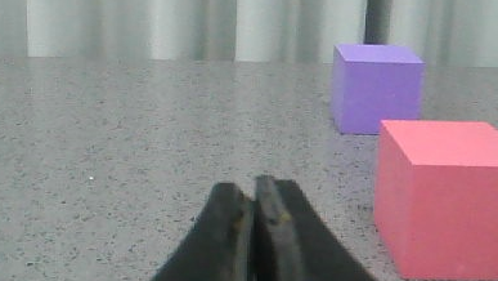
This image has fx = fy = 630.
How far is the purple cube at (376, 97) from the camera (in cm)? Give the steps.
Real span: about 7.2 cm
Edge pixels: (375, 133), (379, 45)
Span in the image = sqrt((379 - 375)^2 + (133 - 45)^2) = 88 px
Distance from the camera = focal length * real span / span in the image = 630 * 7.2 / 88 = 51.5 cm
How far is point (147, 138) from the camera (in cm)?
47.2
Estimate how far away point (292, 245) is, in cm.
8.8
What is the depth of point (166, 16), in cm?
68.3
